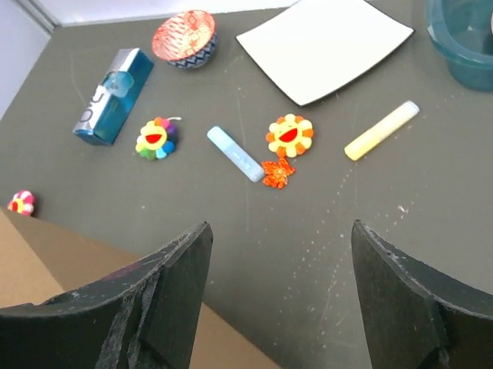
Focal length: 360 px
- Looking from the camera, should the label 'the yellow marker at (373, 136) is on the right of the blue marker at (218, 137)' be rejected?
- No
- If a tool sweeps the yellow marker at (373, 136) leftward in the camera image, does the yellow marker at (373, 136) get closer to the blue marker at (218, 137)?
- Yes
